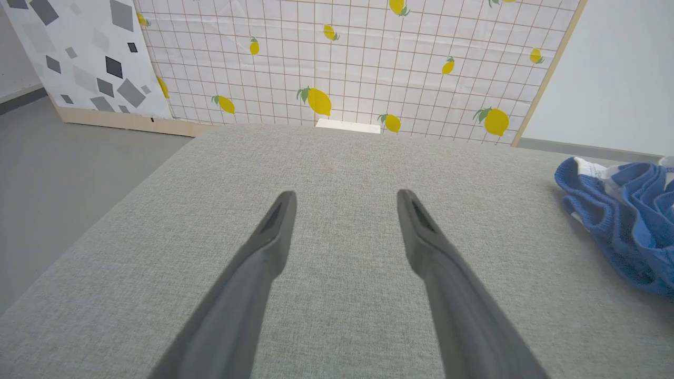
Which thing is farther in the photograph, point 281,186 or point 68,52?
point 68,52

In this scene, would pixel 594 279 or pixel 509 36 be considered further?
pixel 509 36

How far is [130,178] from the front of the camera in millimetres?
884

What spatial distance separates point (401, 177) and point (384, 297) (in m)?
0.15

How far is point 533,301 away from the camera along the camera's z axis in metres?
0.18

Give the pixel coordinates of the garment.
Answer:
[626,231]

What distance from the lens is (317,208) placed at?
0.836ft

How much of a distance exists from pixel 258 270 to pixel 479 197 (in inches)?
10.49

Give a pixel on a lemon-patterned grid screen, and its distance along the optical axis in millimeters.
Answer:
(343,63), 807 millimeters

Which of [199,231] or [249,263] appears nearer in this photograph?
[249,263]

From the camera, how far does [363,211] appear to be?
0.25m

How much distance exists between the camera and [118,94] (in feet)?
3.22

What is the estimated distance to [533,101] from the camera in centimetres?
78.8

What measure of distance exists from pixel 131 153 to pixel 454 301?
1235 millimetres

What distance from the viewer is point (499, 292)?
18.7cm

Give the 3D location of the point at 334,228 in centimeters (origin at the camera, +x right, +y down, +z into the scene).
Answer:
(0.0, 4.4, 23.3)

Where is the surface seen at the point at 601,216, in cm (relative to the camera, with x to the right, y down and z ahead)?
(23.6, 3.2, 21.6)

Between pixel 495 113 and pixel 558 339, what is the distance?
834mm

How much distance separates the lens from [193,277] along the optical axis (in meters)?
0.20
